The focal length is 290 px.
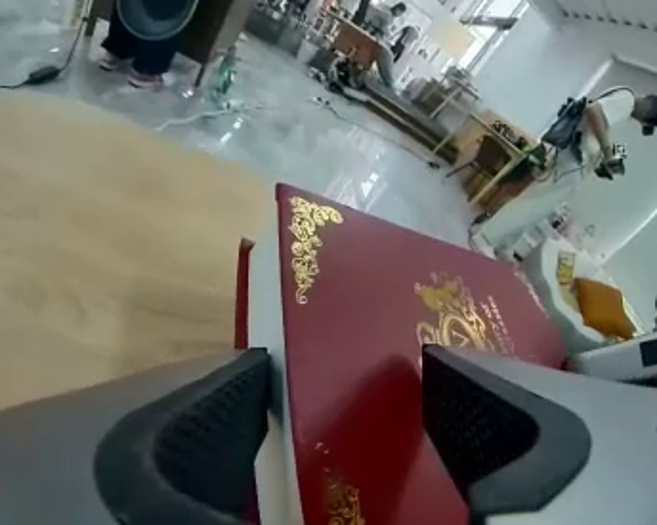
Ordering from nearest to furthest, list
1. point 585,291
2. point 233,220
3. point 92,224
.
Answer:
1. point 92,224
2. point 233,220
3. point 585,291

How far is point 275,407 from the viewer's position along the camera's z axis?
9.1cm

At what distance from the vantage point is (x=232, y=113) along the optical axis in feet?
4.240

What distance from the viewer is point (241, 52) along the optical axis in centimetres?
205.3

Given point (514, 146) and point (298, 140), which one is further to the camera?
point (514, 146)

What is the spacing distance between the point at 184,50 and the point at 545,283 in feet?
7.573

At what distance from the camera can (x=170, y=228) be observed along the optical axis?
0.670ft

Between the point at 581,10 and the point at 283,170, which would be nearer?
the point at 283,170

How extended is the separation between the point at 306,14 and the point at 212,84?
2786 millimetres

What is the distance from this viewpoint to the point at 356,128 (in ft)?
7.610

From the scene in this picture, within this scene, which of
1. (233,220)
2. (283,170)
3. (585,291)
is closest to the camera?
(233,220)

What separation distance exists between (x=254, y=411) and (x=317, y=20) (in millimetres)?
4239

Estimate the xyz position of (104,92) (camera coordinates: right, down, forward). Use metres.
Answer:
(-0.918, -0.639, 0.869)

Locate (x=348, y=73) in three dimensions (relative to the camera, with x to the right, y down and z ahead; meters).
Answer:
(0.228, -2.298, 3.033)

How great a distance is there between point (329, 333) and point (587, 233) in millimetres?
3374

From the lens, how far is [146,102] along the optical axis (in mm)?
980

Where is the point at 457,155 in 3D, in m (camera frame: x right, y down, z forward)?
(1.807, -1.459, 3.598)

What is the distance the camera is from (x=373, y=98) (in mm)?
3201

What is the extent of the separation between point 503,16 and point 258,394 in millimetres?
5482

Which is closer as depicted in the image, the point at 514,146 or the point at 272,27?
the point at 514,146

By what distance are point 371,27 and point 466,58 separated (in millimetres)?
1703

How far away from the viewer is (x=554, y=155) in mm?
1403

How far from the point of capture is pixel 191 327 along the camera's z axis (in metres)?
0.172
